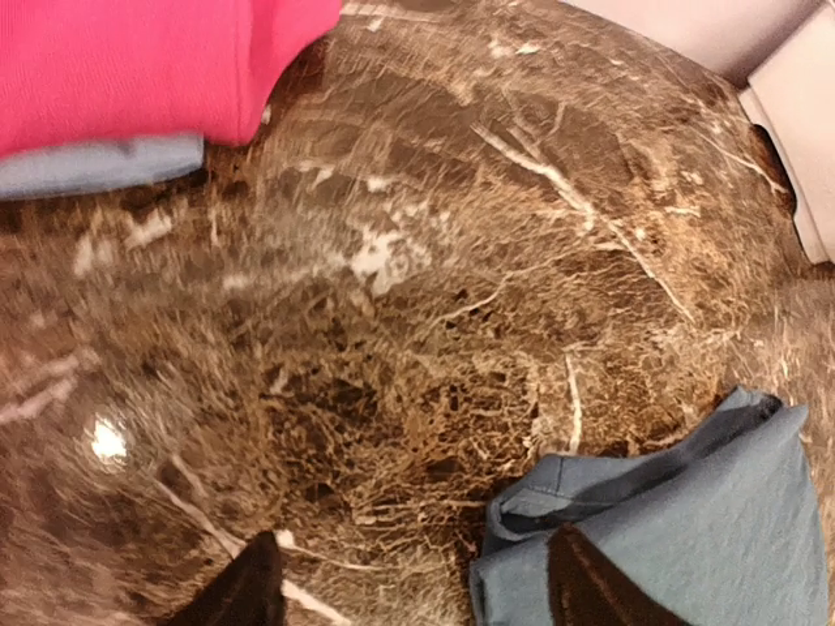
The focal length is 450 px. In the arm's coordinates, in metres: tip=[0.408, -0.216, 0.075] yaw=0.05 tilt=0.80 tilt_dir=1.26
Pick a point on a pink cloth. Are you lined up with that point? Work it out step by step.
Pink cloth: pixel (91, 68)
Going straight down, the gripper lands at: (357, 518)
Offset right in the picture ≈ -0.103 m
Offset up in the picture ≈ 0.127 m
Picture right, in the arm's axes = (cos(yaw), sin(yaw)) = (cos(0.05), sin(0.05)) = (0.999, 0.050)
Picture up, in the arm's axes = (-sin(yaw), cos(yaw)) = (-0.050, 0.999)
Move = offset right × picture right + offset up × picture up = -0.103 × (0.999, 0.050) + 0.127 × (-0.050, 0.999) = (-0.109, 0.122) m
New position = tip + move = (0.408, -0.216) + (-0.109, 0.122) = (0.299, -0.094) m
Distance to move = √((-0.109)² + 0.122²) = 0.164 m
Lined up (within 0.02 m)? 0.164 ≥ 0.02, so no
